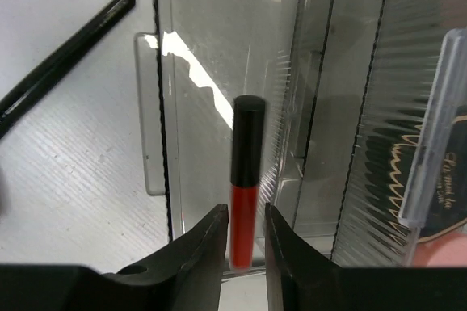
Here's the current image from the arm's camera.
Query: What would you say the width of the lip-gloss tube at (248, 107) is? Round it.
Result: I'd say 1 cm.
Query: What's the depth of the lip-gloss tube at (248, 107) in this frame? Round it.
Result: Depth: 12 cm.
